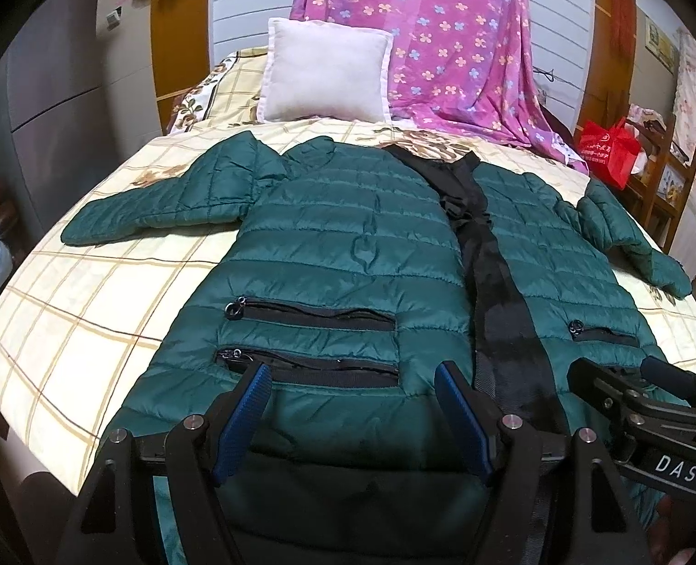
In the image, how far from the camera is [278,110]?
2.368 feet

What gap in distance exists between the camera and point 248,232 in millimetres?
251

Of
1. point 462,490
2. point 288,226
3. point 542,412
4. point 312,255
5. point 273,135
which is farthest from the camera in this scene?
point 273,135

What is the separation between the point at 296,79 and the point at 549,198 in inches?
29.21

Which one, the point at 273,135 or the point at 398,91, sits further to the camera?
the point at 398,91

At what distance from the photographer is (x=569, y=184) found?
0.533 meters

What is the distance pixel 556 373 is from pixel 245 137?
432mm

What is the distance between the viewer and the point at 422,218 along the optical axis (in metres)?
0.280

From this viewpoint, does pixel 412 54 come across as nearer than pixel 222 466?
No

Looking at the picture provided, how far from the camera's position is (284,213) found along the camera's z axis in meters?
0.270

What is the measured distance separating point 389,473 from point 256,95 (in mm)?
1013

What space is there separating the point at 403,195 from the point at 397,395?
0.245 metres

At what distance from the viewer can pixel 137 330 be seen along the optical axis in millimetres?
196

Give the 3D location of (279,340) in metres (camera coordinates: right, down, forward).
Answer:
(-0.043, 0.036, 0.171)

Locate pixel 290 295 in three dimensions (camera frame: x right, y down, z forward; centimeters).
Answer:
(-4.0, 0.9, 19.7)

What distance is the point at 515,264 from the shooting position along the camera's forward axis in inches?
9.09

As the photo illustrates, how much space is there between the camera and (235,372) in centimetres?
15.3

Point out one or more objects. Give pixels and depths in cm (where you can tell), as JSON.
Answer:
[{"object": "cream checked bedspread", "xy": [100, 305]}, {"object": "dark green quilted jacket", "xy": [353, 240], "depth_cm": 24.1}, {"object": "white pillow", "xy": [325, 70], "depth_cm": 67.0}]
